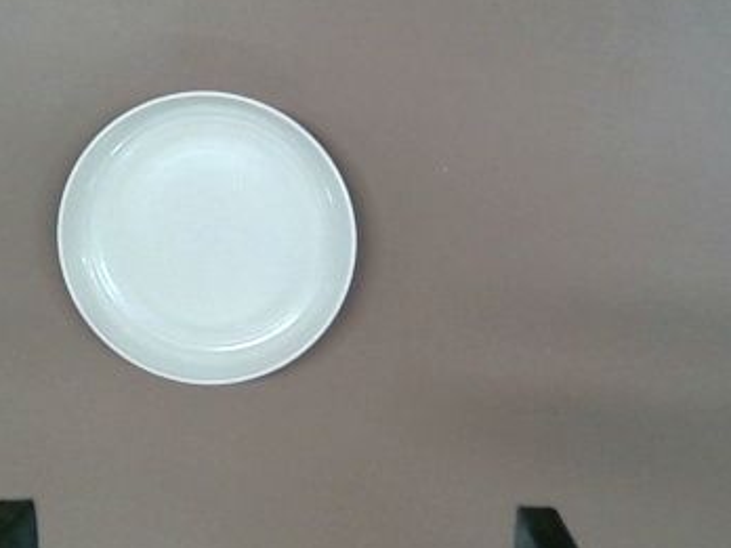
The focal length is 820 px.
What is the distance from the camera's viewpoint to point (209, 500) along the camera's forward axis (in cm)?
60.3

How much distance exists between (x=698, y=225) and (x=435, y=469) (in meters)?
0.252

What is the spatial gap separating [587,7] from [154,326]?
14.30 inches

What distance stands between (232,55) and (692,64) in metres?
0.306

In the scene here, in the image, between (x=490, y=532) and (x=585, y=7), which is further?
(x=490, y=532)

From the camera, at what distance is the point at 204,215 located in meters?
0.550

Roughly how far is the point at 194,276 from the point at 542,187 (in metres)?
0.246

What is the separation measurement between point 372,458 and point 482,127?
0.249 meters

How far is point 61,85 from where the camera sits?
0.534m

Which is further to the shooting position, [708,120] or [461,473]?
[461,473]

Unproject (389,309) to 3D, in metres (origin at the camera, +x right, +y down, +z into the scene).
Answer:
(0.016, 0.024, 0.573)

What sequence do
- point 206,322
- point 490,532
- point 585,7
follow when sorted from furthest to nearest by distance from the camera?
1. point 490,532
2. point 206,322
3. point 585,7

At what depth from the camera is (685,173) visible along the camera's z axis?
1.823 feet

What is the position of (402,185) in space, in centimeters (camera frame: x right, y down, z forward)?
(2.5, -6.0, 55.4)

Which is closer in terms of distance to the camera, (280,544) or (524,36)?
(524,36)

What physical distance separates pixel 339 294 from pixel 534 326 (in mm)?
141

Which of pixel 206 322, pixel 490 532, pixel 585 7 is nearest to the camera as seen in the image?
pixel 585 7

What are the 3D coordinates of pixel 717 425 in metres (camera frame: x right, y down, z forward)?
(0.252, 0.108, 0.595)

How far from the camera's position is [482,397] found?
23.14 inches

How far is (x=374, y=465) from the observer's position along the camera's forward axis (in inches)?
23.54

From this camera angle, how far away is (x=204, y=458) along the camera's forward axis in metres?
0.596

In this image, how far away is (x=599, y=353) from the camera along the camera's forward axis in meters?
0.582

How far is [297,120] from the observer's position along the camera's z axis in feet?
1.780
